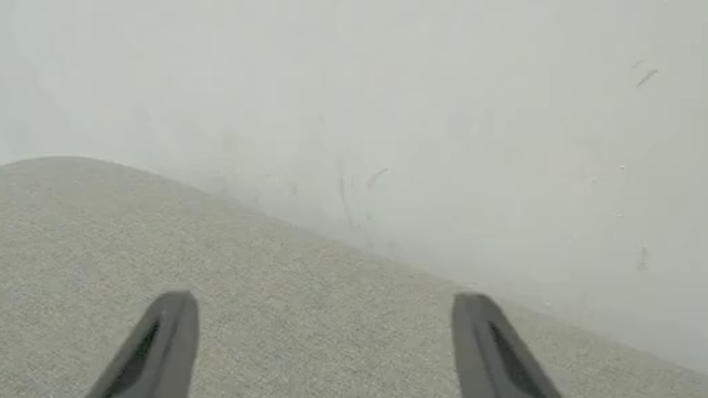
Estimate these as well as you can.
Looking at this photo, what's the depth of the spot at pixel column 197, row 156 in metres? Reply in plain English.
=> Estimated at 0.727 m.
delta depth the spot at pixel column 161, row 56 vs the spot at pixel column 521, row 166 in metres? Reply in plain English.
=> 0.189 m more distance.
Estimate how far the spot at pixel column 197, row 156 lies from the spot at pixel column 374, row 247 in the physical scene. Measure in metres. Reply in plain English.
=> Close to 0.233 m.
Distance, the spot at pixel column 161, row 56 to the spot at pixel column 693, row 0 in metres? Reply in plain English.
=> That's roughly 0.499 m.
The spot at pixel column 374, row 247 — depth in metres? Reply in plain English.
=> It's roughly 0.627 m from the lens.
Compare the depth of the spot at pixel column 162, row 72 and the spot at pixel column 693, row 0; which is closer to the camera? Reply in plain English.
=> The spot at pixel column 693, row 0, by the look of it.
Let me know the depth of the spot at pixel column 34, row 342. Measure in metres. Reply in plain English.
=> I'd say 0.346 m.
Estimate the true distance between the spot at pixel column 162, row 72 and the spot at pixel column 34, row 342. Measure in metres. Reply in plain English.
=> Approximately 0.422 m.
